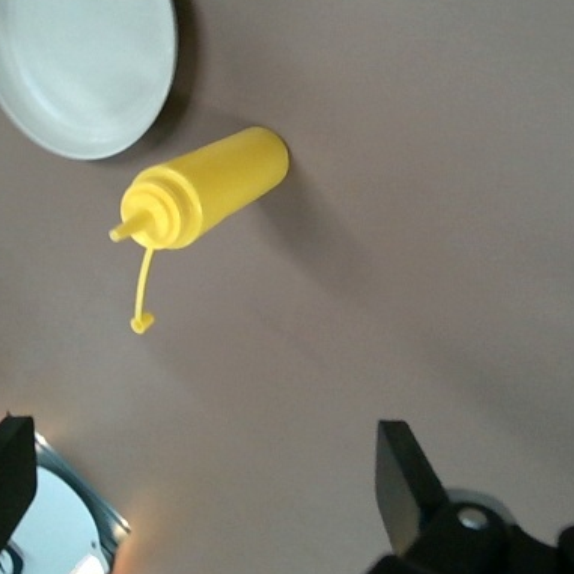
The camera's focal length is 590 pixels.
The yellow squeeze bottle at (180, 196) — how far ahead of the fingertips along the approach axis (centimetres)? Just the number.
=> 16.9
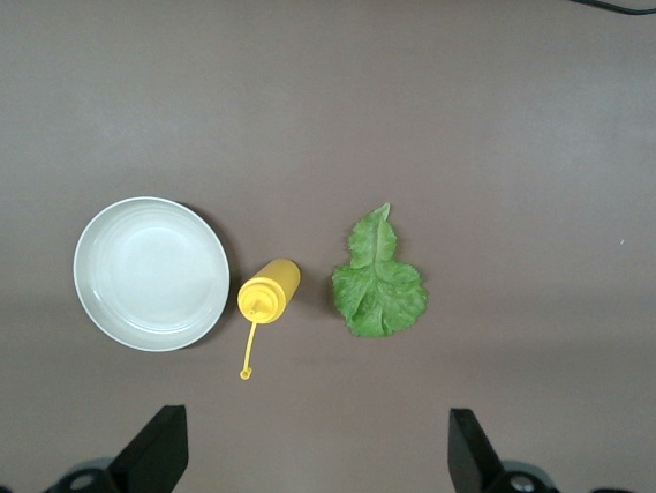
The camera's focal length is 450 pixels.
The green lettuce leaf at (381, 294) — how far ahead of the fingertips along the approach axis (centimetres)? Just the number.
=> 40.1
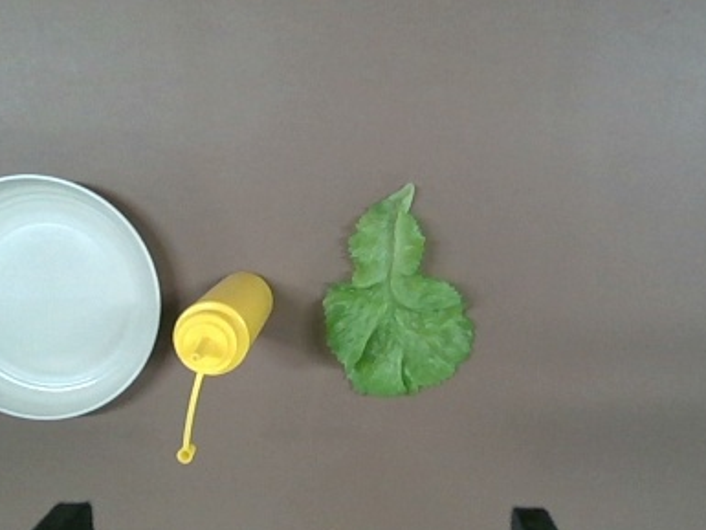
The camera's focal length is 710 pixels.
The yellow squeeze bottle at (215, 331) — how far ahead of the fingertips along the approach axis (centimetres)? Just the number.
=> 26.8
